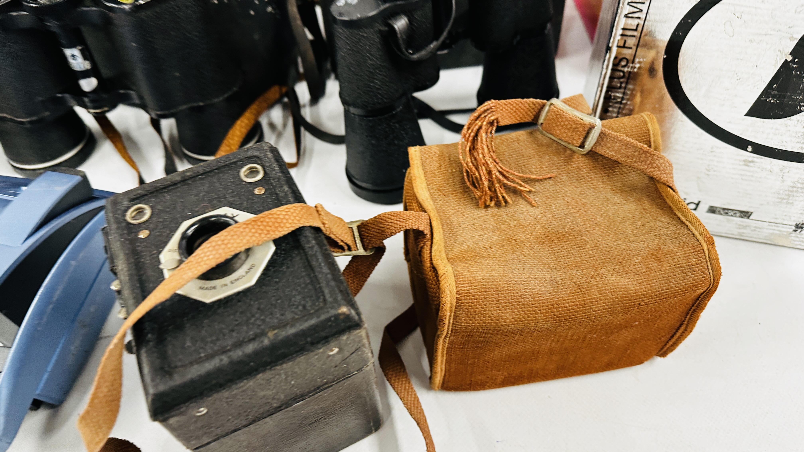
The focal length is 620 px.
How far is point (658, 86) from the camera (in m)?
0.32
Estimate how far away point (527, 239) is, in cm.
26.8
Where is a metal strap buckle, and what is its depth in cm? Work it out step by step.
Location: (580, 116)
Opposite edges: (542, 110), (596, 139)
Apparent size = √((596 - 542)² + (139 - 110)²) = 61 px
Physical size ≈ 2.8 cm
Distance = focal length · physical size / apparent size = 620 · 2.8 / 61 = 28.5 cm
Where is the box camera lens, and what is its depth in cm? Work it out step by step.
Location: (204, 236)
Opposite edges: (193, 223), (232, 273)
Apparent size = √((232 - 193)² + (273 - 223)²) = 63 px
Physical size ≈ 2.4 cm
Distance = focal length · physical size / apparent size = 620 · 2.4 / 63 = 23.6 cm
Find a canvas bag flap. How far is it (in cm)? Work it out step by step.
Location: (555, 263)
Opposite edges: (412, 282), (711, 239)
Apparent size = √((711 - 412)² + (282 - 239)²) = 302 px
Physical size ≈ 13.1 cm
Distance = focal length · physical size / apparent size = 620 · 13.1 / 302 = 26.9 cm
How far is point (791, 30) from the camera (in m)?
0.28
